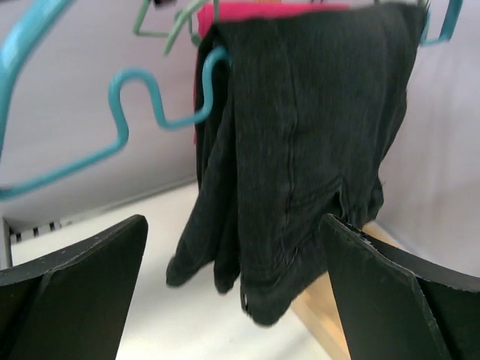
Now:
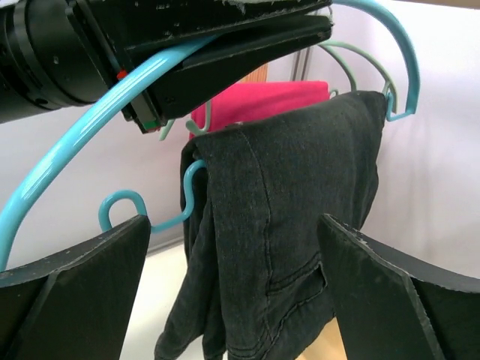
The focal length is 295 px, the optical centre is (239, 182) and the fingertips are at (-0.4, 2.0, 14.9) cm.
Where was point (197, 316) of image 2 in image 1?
[210, 237]
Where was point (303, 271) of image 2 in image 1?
[325, 191]
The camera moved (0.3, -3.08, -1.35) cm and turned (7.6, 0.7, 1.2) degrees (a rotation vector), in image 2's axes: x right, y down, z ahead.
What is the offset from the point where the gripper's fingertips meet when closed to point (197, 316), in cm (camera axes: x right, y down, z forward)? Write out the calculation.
Match in image 1: (210, 237)
Lens distortion: small
With the camera's turn undone = (210, 237) rotated by (-7.6, -0.7, -1.2) degrees = (207, 280)
Shift in y = 280 - 316 = -36 px
Pixels from centre = 280 - 182 = 98 px
Depth = (focal length * move down - pixels from centre * move ahead) / shift = (295 * (-3.08) - 98 * (-1.35)) / (-36) = (-908.6 - (-132.3)) / (-36) = -776.3 / (-36) = 21.6 cm
Right of the camera = (x - centre x) * depth / focal length = (197 - 239) * 21.6 / 295 = -3.1 cm
Down from the camera = (y - centre y) * depth / focal length = (316 - 182) * 21.6 / 295 = 9.8 cm
From the fingertips = (right, down, depth) - fingertips = (-3.1, 9.8, 21.6) - (-0.4, 2.0, 14.9) = (-2.7, 7.8, 6.7) cm
Is that point where the fingertips would close? no
